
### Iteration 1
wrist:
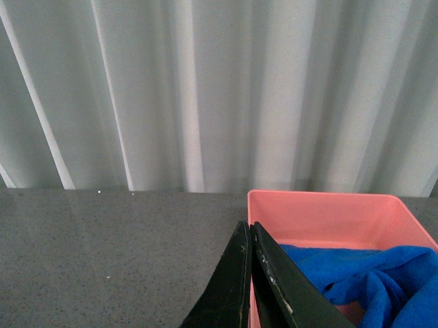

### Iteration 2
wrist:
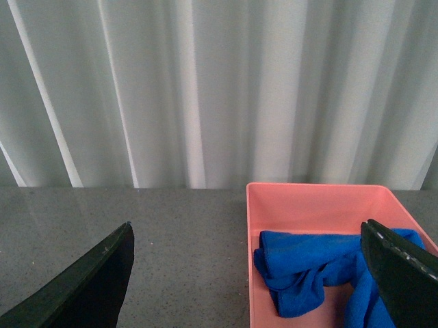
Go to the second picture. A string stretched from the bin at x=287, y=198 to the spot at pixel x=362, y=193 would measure 12.9 centimeters.
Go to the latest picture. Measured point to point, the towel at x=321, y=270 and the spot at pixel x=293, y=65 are 35.8 centimeters apart.
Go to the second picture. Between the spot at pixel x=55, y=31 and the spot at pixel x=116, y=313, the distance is 59.2 centimeters.
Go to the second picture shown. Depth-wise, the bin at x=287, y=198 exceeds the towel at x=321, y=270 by 12.0 centimeters.
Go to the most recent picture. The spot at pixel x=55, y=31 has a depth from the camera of 51.2 centimeters.
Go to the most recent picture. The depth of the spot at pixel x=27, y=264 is 46.8 centimeters.
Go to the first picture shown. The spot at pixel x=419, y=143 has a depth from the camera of 54.8 centimeters.
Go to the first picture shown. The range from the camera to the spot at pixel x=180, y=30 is 47.0 centimeters.
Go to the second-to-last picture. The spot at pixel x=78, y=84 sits 54.5 centimeters from the camera.
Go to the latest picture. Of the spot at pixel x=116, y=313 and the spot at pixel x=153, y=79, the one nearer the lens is the spot at pixel x=116, y=313.
